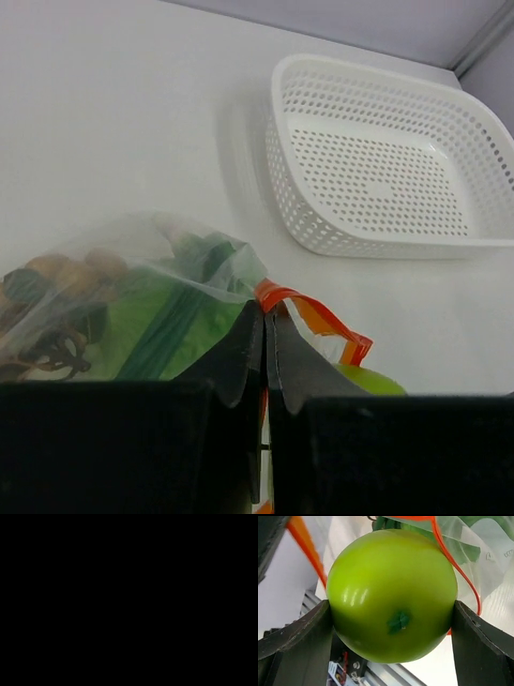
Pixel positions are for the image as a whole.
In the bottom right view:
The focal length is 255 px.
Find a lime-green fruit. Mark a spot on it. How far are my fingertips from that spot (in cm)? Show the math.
Where the fingertips would meet: pixel (394, 606), depth ≈ 14.9 cm
Lime-green fruit: pixel (393, 595), depth ≈ 11.6 cm
Forward = object depth − fingertip depth = 11.6 − 14.9 = -3.3 cm
Right of the fingertips ≈ 0.0 cm
Down from the fingertips ≈ -0.9 cm
Distance = √(forward² + right² + down²) = √((-3.3)² + 0.0² + (-0.9)²) = 3.4 cm
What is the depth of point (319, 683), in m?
0.106
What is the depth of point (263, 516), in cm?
15.7
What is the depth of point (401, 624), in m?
0.118
